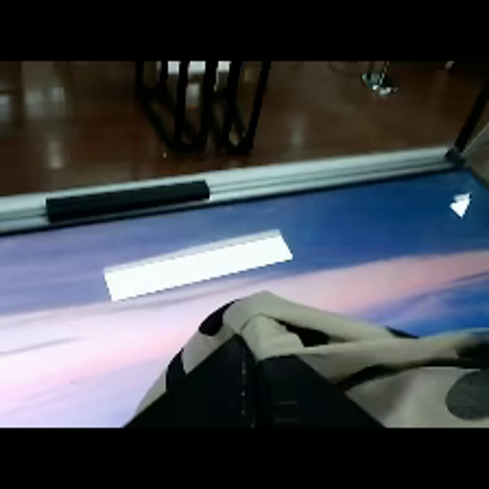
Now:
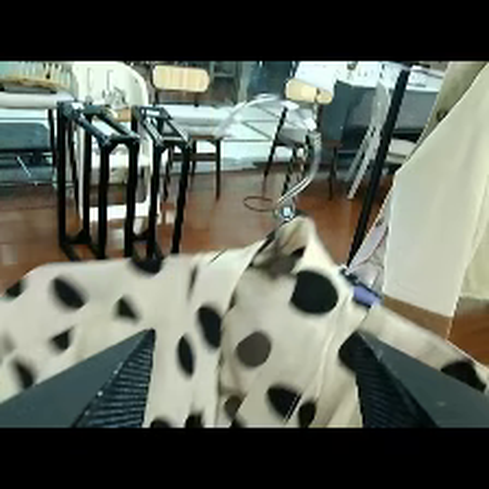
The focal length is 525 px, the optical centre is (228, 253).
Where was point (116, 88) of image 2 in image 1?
out of view
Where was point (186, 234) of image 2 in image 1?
[266, 98]
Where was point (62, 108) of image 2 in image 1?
out of view
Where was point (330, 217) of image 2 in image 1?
[423, 87]
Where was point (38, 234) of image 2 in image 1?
[112, 84]
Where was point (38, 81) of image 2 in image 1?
out of view
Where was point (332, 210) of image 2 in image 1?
[426, 80]
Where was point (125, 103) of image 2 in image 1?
out of view
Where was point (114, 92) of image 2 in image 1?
out of view
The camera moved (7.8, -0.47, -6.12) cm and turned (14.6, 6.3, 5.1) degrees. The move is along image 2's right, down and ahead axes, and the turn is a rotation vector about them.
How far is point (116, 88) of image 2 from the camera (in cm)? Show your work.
In image 1: out of view, so can't triangulate
Depth by eye ~ 282.3 cm
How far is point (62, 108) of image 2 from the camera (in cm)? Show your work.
In image 1: out of view, so can't triangulate
Depth by eye ~ 237.0 cm
